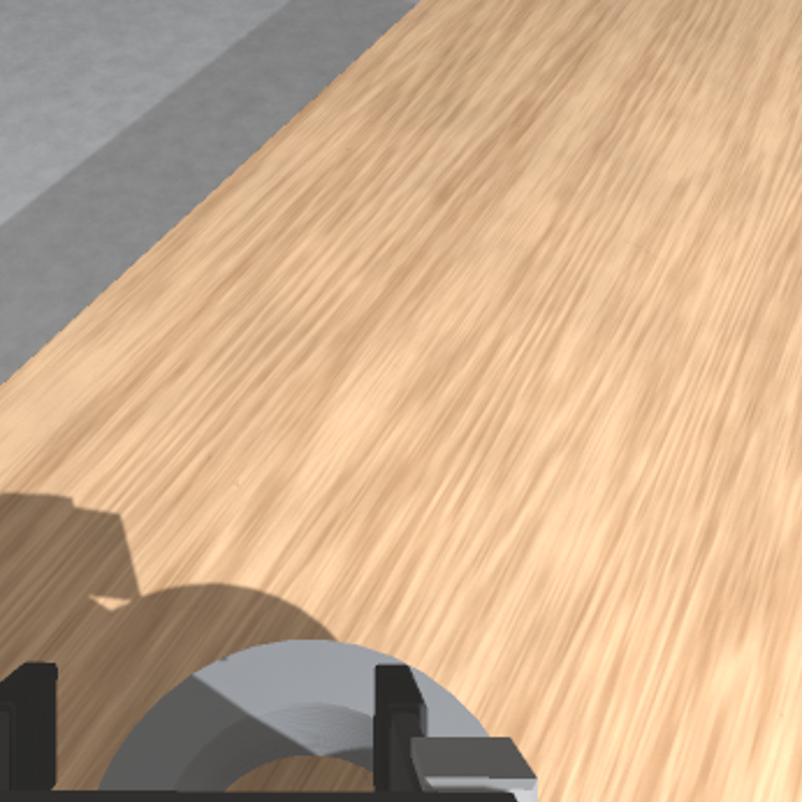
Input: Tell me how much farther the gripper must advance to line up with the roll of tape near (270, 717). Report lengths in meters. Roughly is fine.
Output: around 0.07 meters
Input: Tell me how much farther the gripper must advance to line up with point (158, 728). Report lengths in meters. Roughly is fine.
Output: around 0.06 meters
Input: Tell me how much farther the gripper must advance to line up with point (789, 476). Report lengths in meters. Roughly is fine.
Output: around 0.16 meters
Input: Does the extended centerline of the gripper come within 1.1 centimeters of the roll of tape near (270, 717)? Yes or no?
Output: no
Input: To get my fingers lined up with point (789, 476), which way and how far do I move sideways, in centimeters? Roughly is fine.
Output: right 21 centimeters
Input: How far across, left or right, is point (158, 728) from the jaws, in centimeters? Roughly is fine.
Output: left 2 centimeters
